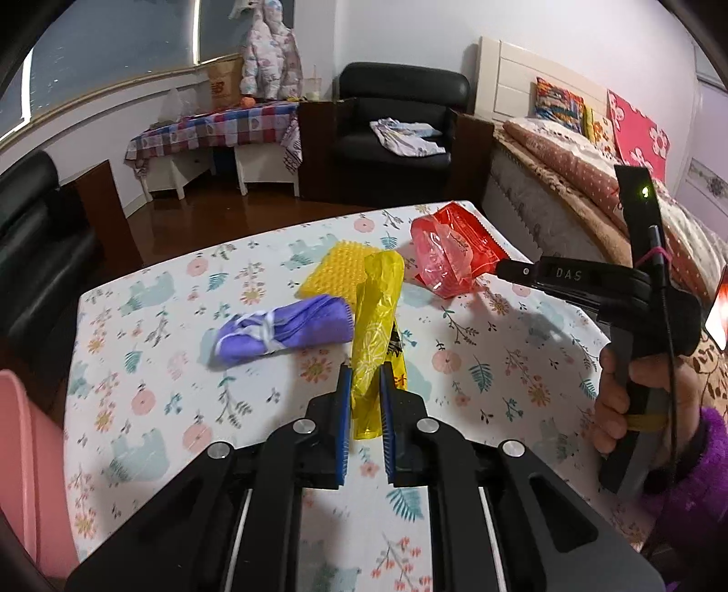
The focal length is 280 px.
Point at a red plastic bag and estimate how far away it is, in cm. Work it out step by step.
Position in the image: (453, 247)
Endpoints: (421, 217), (473, 280)
Size in the image = sqrt((473 - 421)^2 + (280 - 217)^2) = 82 px
Physical size ≈ 7.0 cm
Depth = focal length * physical size / size in the image = 280 * 7.0 / 82 = 23.9 cm
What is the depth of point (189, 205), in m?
1.420
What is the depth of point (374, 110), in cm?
135.1
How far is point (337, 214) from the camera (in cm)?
131.5
